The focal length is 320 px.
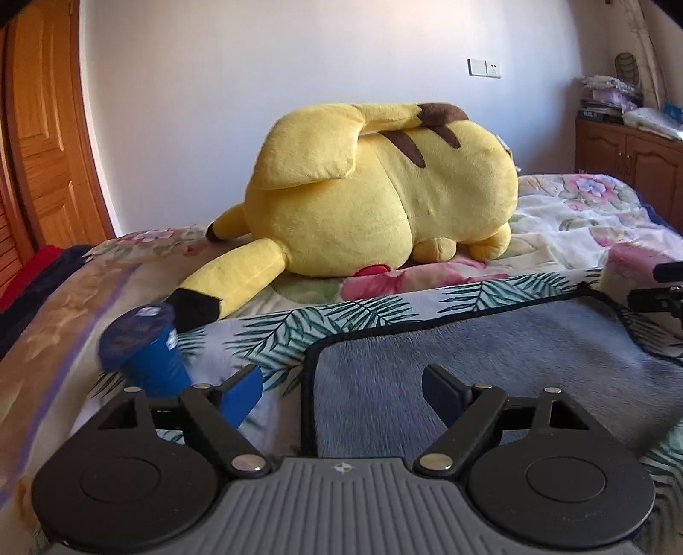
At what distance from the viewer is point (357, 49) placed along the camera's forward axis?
1.044 meters

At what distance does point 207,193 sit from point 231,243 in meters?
0.998

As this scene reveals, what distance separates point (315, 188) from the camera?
338mm

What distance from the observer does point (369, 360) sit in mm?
231

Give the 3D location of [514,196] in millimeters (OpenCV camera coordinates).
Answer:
(241, -141, 390)

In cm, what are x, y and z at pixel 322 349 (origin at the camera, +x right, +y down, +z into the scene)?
(-1.8, 4.2, 24.8)

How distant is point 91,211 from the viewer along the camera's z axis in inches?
44.39

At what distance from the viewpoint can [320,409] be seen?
193 mm

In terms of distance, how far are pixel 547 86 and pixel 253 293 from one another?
5.672ft

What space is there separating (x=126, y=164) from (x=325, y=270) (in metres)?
1.467

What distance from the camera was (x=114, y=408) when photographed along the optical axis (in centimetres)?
7.5

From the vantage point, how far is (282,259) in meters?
0.360

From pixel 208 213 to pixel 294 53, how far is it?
839 millimetres

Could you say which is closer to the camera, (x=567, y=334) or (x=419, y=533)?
(x=419, y=533)

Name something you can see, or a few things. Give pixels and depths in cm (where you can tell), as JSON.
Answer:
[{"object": "wooden door", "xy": [47, 128]}, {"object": "blue cup", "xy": [145, 346], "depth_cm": 18.3}, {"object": "floral bedspread", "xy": [576, 218], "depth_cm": 51.0}, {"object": "wooden cabinet", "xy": [632, 162]}, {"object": "towel", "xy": [491, 354], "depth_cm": 22.0}, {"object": "big yellow plush toy", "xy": [376, 201], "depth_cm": 36.1}]

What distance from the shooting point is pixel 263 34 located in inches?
38.24

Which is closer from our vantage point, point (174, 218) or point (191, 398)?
point (191, 398)
